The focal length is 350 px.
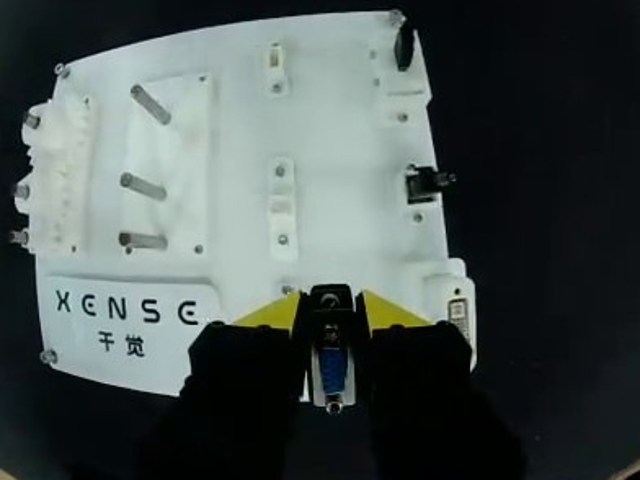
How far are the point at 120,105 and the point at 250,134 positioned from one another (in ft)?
0.36

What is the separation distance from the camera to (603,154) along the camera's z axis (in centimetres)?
19.3

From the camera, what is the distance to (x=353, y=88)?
0.658ft

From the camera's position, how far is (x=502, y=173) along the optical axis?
19.7 centimetres

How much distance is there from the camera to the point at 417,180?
17.6 centimetres

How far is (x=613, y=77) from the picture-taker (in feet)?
0.64

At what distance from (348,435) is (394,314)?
0.14 meters

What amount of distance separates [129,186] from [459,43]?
234 millimetres

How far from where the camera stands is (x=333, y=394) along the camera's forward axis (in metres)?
0.11

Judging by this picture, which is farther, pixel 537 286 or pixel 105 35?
pixel 105 35

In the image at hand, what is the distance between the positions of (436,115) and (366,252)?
0.10 metres

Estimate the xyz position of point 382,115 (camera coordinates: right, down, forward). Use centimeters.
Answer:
(3.8, -7.5, 19.6)

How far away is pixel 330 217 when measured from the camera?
197 millimetres

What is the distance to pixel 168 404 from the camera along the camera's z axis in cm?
19.8

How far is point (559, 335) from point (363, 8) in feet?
0.90

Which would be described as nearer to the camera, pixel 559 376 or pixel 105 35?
pixel 559 376

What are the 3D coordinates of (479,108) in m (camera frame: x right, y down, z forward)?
(0.106, -0.084, 0.200)

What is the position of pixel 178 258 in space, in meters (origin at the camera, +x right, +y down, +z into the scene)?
(-0.085, 0.014, 0.199)

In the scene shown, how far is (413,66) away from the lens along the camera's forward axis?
17.7cm

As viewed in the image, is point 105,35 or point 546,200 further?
point 105,35

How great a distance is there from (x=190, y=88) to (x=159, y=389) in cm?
20.0
